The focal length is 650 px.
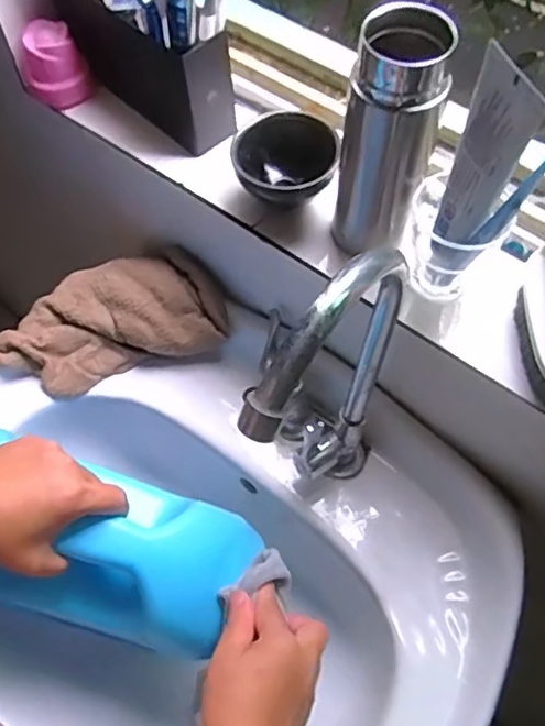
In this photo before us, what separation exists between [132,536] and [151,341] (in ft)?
0.77

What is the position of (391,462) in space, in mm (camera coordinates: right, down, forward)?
(115, 97, 622)

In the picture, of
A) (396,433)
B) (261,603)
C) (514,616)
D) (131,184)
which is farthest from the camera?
(131,184)

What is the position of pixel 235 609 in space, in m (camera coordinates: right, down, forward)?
(-0.027, 0.179, 0.456)

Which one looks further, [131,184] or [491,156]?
[131,184]

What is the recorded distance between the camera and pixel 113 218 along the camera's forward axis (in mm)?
1622

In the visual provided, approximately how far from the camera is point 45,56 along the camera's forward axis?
1.995 feet

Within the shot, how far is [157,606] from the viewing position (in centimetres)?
46.7

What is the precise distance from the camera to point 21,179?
1.53 metres

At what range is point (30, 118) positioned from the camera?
1459mm

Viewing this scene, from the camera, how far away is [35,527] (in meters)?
0.41

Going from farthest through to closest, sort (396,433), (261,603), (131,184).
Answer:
(131,184) > (396,433) > (261,603)

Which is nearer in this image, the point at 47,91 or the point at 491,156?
the point at 491,156

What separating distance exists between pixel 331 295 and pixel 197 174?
12.18 inches

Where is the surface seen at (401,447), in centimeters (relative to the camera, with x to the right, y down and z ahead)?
(12.3, 8.2, 61.9)

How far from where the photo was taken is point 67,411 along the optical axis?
0.65 metres

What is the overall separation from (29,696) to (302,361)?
0.43 metres

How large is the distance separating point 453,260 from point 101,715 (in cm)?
48.1

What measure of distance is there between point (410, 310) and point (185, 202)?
1186 millimetres

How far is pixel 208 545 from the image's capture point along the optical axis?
0.48m

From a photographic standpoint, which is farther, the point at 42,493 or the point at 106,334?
the point at 106,334

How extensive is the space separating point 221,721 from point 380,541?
0.28 meters

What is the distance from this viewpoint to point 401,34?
424mm
